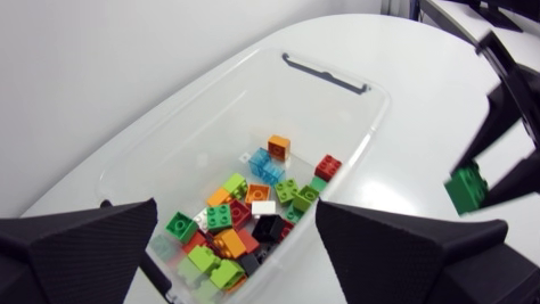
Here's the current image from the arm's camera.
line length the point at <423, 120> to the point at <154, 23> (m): 0.59
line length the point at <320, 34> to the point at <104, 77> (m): 0.58
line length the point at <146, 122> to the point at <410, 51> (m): 0.71
